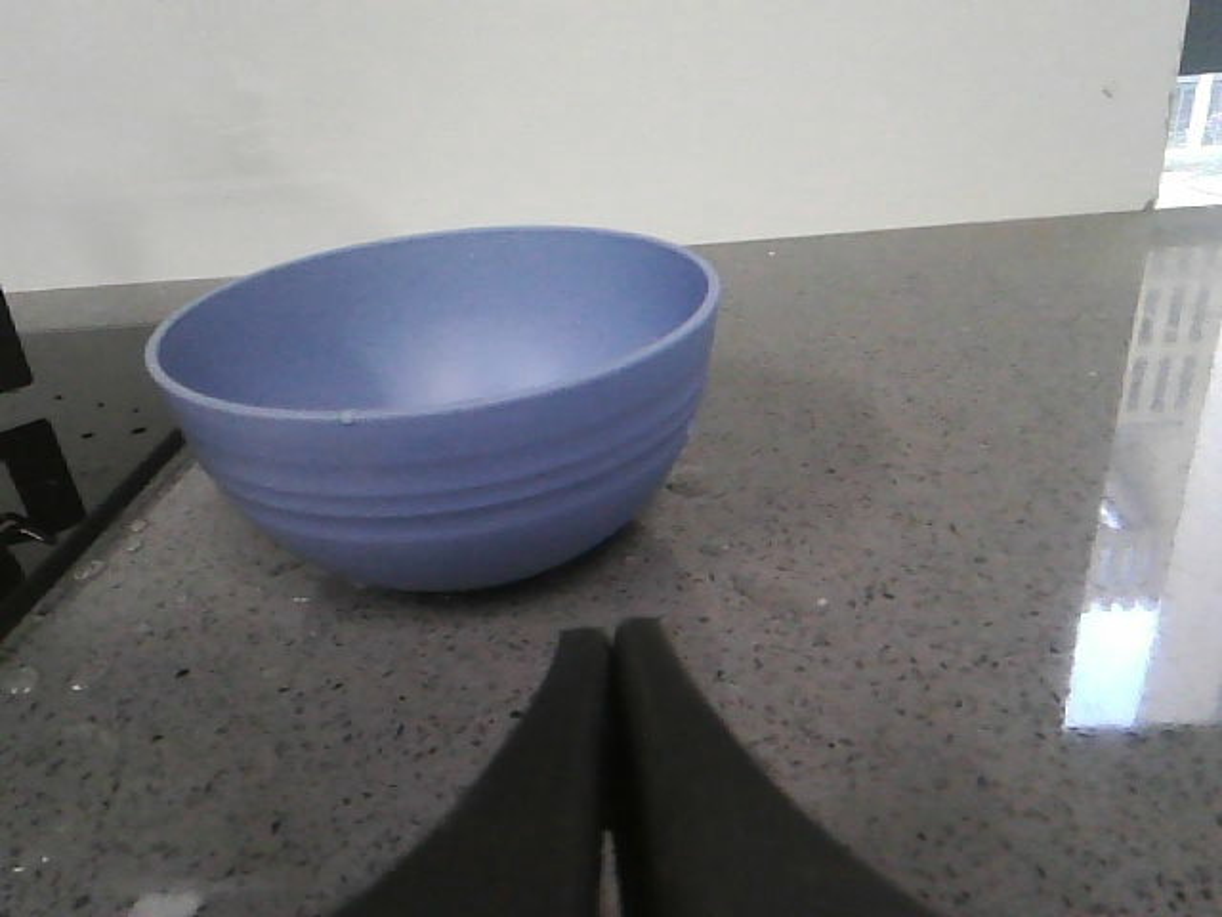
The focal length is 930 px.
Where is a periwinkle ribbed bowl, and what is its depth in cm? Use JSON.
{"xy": [443, 409], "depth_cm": 18.9}
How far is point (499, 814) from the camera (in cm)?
7.4
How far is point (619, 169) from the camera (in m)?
0.56
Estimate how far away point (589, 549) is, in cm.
24.6
